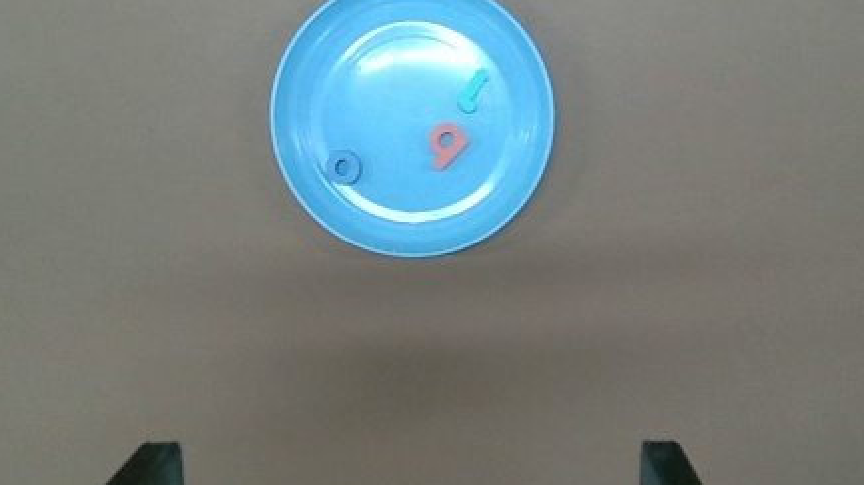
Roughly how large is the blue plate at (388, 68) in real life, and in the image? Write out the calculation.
True span: about 19.9 cm
Edge pixels: (311, 15), (513, 217)
Apparent span = sqrt((513 - 311)^2 + (217 - 15)^2) = 286 px
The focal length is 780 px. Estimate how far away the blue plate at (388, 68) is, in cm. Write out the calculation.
Distance from the camera = focal length * true span / apparent span = 780 * 19.9 / 286 = 54.3 cm
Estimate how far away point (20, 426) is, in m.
0.58
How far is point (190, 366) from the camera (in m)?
0.58
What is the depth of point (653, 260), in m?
0.57
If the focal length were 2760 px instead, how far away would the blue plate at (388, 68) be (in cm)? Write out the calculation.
Distance from the camera = focal length * true span / apparent span = 2760 * 19.9 / 286 = 192.0 cm
